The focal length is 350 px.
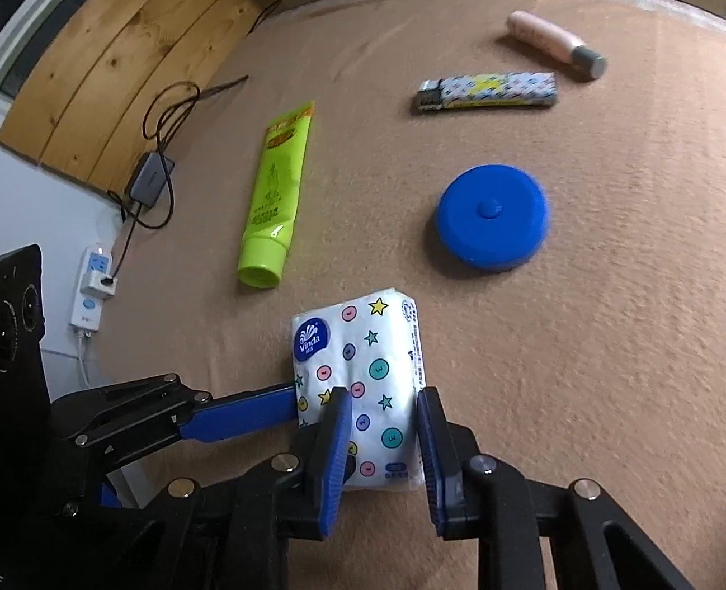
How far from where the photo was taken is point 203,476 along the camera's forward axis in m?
0.208

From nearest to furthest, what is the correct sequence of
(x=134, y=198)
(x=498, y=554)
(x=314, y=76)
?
1. (x=498, y=554)
2. (x=314, y=76)
3. (x=134, y=198)

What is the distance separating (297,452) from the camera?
8.6 cm

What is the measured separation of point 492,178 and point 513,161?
2.5 centimetres

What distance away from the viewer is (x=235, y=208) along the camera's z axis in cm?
26.2

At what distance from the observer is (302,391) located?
0.453ft

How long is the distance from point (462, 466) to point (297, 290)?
5.77 inches

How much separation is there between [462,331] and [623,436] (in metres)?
0.085

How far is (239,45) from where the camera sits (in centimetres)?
42.4

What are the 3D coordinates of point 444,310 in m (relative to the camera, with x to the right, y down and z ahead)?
(0.037, 0.007, 0.153)

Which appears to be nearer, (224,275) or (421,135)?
(421,135)

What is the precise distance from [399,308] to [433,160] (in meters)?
0.095

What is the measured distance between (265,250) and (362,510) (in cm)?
15.0

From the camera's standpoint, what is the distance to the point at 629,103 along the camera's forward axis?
0.124 metres

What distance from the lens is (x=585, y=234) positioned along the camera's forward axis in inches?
4.98

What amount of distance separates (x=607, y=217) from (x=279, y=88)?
0.308m

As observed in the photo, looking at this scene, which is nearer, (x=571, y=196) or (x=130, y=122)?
(x=571, y=196)

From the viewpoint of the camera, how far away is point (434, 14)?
21.7 centimetres

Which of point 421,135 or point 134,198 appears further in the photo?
point 134,198

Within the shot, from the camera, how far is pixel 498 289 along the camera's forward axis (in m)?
0.142

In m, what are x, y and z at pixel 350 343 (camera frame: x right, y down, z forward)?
(-0.005, 0.019, 0.131)

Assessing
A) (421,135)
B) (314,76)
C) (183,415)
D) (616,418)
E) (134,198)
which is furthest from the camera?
(134,198)

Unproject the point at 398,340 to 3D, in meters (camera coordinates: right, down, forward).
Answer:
(0.013, 0.017, 0.125)
